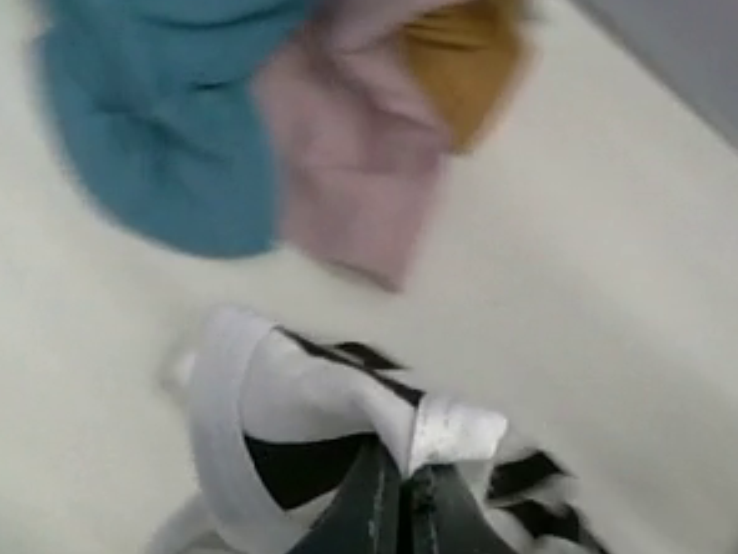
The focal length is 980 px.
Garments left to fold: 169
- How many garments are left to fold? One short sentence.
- There are 169 garments left to fold.
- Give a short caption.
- Gripper holding a patterned cloth
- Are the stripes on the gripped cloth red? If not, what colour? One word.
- Black
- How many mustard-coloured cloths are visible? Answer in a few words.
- Just one
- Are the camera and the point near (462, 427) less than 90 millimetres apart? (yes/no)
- no
